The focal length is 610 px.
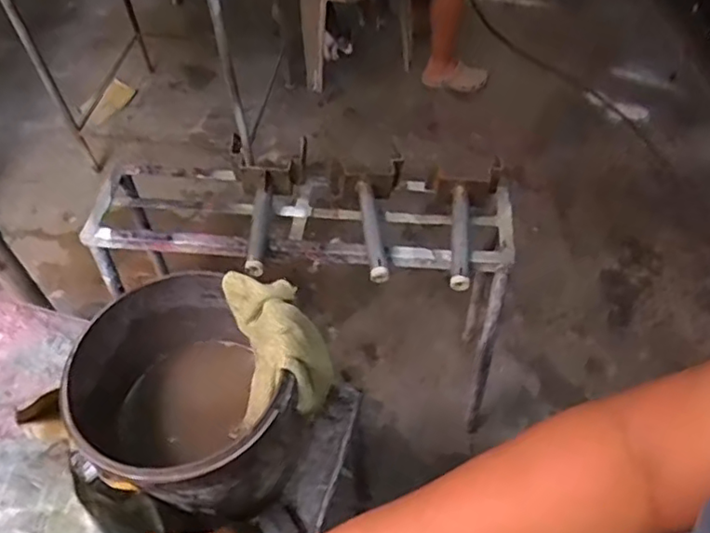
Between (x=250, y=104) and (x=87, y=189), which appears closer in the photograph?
(x=87, y=189)

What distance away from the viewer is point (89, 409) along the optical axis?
2.359ft

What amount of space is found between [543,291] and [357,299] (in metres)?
0.536

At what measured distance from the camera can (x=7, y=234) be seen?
204.8 centimetres

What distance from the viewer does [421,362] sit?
5.302ft

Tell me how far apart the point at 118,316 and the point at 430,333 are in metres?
1.230

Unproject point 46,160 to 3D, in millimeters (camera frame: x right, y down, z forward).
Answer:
(-1114, -382, 2222)

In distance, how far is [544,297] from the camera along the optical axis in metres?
1.757

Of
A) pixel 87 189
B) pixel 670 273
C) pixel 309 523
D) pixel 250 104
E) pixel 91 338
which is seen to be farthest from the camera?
pixel 250 104

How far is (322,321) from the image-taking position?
1.791 m

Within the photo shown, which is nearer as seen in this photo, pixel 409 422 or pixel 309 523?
pixel 309 523

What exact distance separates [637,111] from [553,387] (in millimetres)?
1091

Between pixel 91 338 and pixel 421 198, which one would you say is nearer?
pixel 91 338

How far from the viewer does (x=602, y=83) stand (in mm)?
2372

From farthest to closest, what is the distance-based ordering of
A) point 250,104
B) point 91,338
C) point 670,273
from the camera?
point 250,104 > point 670,273 > point 91,338

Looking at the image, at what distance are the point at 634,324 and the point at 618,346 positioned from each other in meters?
0.081

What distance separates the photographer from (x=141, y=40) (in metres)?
2.379

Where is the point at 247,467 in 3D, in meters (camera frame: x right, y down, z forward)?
(-0.111, 0.208, 0.637)

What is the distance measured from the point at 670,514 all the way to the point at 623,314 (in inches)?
57.93

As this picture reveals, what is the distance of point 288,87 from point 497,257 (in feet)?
4.823

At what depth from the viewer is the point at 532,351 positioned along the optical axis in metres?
1.662

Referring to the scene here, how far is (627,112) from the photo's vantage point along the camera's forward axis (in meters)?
2.157

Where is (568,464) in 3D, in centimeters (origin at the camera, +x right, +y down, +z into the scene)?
(13.4, 12.4, 38.5)
